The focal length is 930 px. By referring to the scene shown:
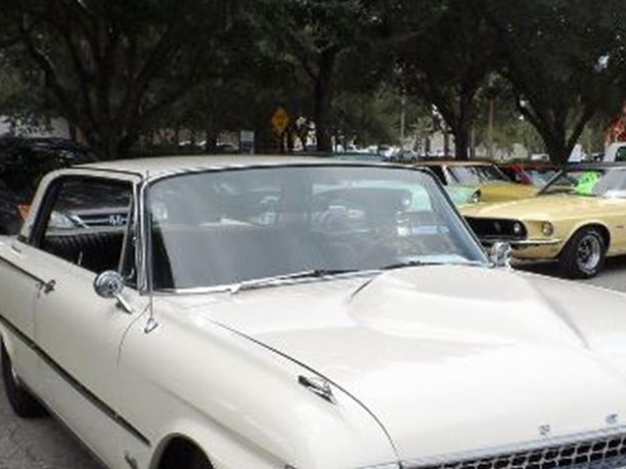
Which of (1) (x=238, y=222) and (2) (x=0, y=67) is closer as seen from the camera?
(1) (x=238, y=222)

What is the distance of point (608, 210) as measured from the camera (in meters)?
11.1

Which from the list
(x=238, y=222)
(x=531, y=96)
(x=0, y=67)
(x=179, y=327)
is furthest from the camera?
(x=0, y=67)

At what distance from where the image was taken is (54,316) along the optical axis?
4310mm

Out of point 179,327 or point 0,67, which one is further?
point 0,67

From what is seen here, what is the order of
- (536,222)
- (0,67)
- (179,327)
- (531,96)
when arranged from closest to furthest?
(179,327) < (536,222) < (531,96) < (0,67)

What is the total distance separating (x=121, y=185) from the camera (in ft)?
13.6

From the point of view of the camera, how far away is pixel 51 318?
4.34 metres

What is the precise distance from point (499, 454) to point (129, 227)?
6.49ft

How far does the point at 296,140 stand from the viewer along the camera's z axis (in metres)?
52.2

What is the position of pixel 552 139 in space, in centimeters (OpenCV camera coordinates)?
(739, -292, 2852)

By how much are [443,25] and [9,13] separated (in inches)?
377

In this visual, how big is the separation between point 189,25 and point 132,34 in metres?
2.40

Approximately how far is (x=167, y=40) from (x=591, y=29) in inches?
392

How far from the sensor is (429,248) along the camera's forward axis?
411 cm

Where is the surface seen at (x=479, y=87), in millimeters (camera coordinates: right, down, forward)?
(5555, -4921, 31047)

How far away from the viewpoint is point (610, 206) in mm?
11222

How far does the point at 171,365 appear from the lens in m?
3.08

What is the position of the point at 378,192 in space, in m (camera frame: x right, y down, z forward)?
(0.29, -0.19, 4.18)

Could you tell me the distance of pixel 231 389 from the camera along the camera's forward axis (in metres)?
2.74

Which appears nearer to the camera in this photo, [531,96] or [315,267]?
[315,267]

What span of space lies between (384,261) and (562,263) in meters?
7.31

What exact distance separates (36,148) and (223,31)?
571 centimetres
